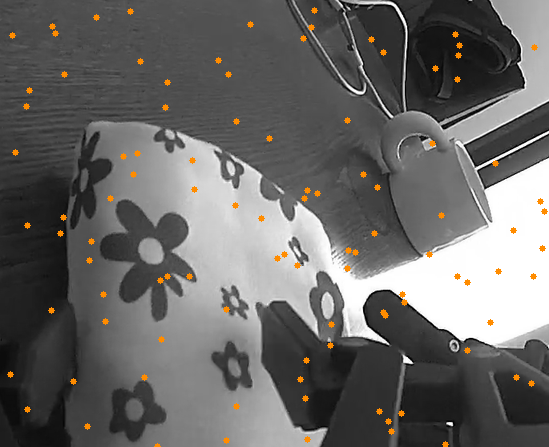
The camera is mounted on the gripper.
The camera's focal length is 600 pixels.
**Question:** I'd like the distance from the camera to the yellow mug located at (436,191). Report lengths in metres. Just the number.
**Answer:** 0.553

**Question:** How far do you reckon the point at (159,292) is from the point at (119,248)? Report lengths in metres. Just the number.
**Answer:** 0.017

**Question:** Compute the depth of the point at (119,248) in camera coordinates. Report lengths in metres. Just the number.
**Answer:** 0.159

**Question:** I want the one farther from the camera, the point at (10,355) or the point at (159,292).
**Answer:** point at (159,292)

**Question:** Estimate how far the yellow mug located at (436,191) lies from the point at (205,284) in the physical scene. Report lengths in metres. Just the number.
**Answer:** 0.428

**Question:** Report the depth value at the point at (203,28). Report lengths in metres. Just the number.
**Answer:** 0.368

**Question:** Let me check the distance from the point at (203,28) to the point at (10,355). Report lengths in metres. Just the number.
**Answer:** 0.312

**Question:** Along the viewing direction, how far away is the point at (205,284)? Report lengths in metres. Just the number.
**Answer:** 0.165

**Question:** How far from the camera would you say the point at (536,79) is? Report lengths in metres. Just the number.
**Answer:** 1.415

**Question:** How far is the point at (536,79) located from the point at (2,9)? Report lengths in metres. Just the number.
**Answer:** 1.468

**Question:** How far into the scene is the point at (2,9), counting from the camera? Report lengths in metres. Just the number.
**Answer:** 0.215

